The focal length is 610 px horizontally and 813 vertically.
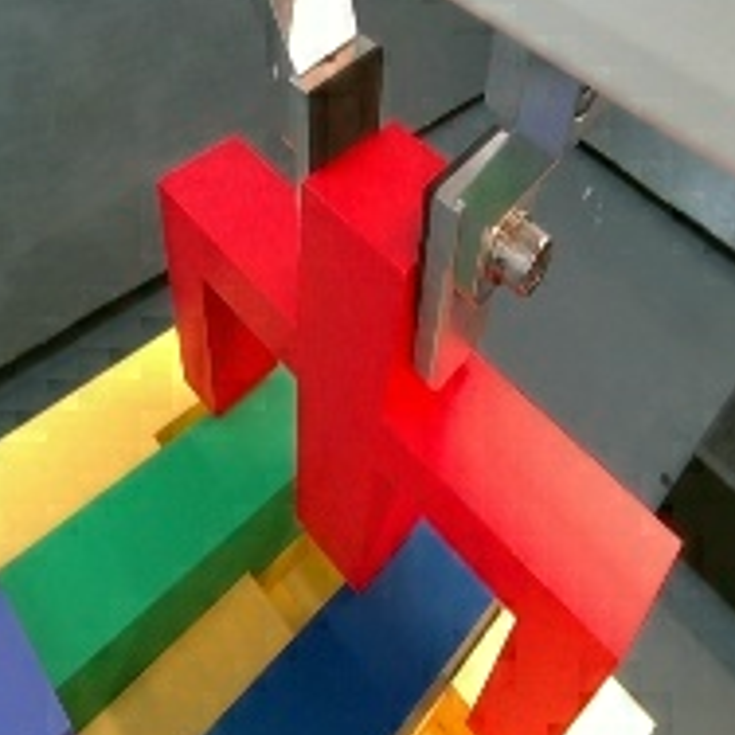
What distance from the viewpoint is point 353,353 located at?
141 mm

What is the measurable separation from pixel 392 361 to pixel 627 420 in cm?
28.7

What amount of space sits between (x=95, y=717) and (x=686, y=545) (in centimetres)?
28.7

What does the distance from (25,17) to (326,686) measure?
1.020ft

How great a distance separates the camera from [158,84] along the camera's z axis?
14.73 inches

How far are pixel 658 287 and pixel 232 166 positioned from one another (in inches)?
14.57

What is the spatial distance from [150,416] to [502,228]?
18.9cm

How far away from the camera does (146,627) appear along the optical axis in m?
0.19

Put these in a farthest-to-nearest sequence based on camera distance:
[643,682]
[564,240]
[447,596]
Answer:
[564,240] > [643,682] > [447,596]

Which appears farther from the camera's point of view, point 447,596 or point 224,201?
point 447,596

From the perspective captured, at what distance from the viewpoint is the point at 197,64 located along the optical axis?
0.39 m

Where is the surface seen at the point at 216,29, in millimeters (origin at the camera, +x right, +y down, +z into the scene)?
(-97, -163, 400)

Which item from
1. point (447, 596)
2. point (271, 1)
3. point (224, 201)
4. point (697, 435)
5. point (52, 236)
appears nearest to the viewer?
point (271, 1)

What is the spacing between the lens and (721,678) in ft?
0.96

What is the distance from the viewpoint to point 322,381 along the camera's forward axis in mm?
154

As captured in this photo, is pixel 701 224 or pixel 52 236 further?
pixel 701 224

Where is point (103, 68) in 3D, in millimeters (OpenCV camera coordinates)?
(-152, -129, 353)

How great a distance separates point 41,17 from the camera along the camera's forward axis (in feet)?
1.09

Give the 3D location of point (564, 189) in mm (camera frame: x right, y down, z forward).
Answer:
(161, -109, 512)

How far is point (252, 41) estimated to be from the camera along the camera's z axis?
0.42 metres

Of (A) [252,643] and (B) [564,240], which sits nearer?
(A) [252,643]

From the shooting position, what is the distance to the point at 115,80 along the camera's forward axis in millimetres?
357

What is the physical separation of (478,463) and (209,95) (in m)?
0.32
